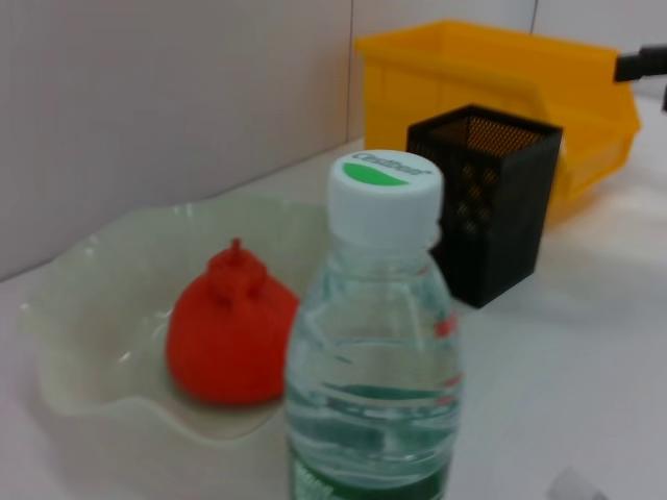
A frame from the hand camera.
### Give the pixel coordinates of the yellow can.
can't see any yellow can

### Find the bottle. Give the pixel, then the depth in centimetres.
(375, 364), 19cm

